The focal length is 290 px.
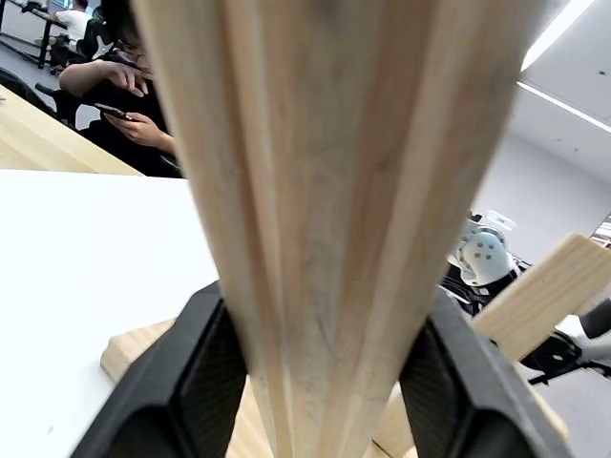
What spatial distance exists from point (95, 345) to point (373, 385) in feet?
0.807

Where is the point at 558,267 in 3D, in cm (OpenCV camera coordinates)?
(15.1, 1.1, 17.9)

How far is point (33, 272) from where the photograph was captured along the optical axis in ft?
0.844

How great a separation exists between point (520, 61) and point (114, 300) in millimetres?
329

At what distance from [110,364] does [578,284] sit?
31.9cm

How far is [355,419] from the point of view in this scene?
81 mm

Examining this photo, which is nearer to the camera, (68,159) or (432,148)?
(432,148)

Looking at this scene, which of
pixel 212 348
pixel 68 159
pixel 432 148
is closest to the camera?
pixel 432 148

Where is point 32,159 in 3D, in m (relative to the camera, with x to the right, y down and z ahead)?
(-0.418, -0.135, 0.427)

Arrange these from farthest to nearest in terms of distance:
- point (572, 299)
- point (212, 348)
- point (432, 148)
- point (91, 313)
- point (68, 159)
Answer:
point (68, 159) > point (91, 313) > point (572, 299) > point (212, 348) > point (432, 148)

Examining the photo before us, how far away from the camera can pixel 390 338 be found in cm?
6.3

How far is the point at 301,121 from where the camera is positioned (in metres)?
0.036

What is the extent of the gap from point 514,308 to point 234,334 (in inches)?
7.63

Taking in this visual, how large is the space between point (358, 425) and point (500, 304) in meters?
0.157

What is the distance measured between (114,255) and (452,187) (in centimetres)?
37.6

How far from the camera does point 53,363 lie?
20.1 cm

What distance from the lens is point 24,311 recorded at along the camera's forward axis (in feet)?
0.729

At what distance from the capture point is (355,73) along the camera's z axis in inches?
1.31

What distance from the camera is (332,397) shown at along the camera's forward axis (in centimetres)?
7.5

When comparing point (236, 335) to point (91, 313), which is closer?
point (236, 335)

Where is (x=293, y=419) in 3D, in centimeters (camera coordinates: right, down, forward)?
(-0.6, 4.9, 8.3)

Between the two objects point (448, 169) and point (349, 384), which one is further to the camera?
point (349, 384)

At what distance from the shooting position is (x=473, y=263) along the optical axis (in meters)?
0.323
